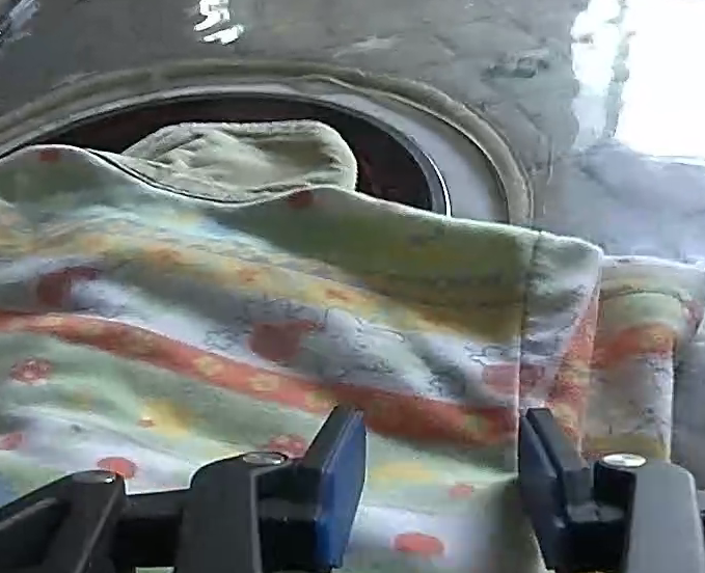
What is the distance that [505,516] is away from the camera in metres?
0.15

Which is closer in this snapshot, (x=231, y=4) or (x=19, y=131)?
(x=19, y=131)

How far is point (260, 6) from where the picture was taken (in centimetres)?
49.8

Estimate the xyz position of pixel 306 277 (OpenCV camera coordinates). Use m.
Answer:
(-0.014, -0.003, 0.231)

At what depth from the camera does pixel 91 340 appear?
0.21 meters

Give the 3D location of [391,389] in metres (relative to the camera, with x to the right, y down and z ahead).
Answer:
(0.010, 0.026, 0.193)

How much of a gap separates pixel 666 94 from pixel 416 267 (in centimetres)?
19.7

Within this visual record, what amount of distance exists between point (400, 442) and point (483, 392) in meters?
0.02

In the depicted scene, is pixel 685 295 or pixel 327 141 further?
pixel 327 141

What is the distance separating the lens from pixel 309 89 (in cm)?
38.1

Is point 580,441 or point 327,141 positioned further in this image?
point 327,141

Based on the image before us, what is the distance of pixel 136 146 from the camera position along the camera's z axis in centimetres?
32.8

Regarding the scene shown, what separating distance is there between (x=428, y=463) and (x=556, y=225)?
0.12m

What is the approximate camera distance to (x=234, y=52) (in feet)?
1.42

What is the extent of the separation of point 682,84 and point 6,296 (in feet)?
1.04

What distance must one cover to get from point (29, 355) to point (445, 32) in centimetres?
31.0

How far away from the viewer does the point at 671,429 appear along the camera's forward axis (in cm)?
18.8

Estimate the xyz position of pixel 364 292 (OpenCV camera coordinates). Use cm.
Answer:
(0.4, 0.2, 22.8)

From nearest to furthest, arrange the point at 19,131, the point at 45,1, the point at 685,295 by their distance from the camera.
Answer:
the point at 685,295 < the point at 19,131 < the point at 45,1

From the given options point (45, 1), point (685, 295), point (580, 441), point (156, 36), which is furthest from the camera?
point (45, 1)

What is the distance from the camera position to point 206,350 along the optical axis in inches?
8.30

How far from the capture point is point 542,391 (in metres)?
0.19

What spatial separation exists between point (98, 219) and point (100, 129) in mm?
133
